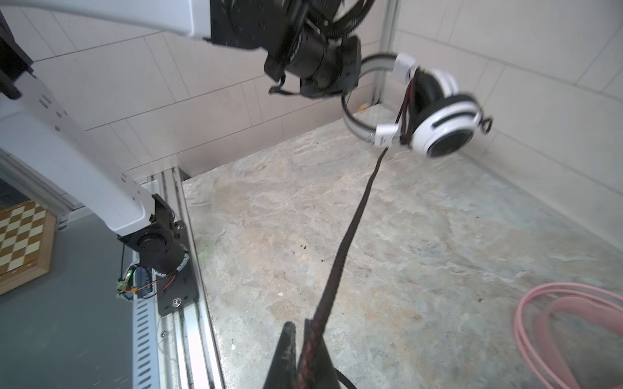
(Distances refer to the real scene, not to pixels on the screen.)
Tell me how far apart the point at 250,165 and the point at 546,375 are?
2.256ft

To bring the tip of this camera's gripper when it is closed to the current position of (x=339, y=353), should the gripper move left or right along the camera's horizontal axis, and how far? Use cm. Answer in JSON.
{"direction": "right", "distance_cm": 6.4}

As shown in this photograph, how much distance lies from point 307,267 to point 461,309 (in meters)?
0.27

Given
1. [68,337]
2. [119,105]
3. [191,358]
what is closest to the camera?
[191,358]

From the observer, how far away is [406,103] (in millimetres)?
376

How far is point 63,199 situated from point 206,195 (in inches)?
14.61

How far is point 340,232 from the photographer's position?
483mm

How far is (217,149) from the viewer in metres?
0.69

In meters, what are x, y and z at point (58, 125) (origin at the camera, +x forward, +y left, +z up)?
(0.226, 0.250, 0.083)

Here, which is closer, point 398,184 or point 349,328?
point 349,328

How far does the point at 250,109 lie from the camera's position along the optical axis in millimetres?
654

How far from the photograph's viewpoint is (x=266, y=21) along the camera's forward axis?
0.22 meters

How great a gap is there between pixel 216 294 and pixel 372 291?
0.30 meters

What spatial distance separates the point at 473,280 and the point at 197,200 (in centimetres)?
63.2

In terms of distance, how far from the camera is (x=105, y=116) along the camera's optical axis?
0.52 metres

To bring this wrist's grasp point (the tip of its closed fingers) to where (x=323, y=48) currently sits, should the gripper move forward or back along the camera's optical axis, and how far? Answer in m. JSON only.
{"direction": "forward", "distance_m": 0.189}

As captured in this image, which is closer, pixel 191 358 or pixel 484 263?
pixel 191 358

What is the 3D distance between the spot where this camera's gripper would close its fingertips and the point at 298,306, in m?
0.33

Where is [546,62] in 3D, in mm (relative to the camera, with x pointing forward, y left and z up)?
(421, -472, 264)

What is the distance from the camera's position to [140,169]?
2.049 feet

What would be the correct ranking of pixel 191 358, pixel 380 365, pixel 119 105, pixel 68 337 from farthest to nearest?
pixel 119 105
pixel 68 337
pixel 191 358
pixel 380 365

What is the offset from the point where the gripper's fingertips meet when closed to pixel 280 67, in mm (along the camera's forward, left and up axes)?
(171, 23, 211)

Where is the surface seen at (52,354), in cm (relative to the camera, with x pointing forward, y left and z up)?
(38.0, 43.5, -23.7)

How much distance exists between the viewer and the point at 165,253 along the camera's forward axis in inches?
15.66

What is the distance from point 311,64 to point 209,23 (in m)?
0.13

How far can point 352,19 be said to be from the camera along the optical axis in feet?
0.93

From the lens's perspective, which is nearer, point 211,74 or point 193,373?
point 193,373
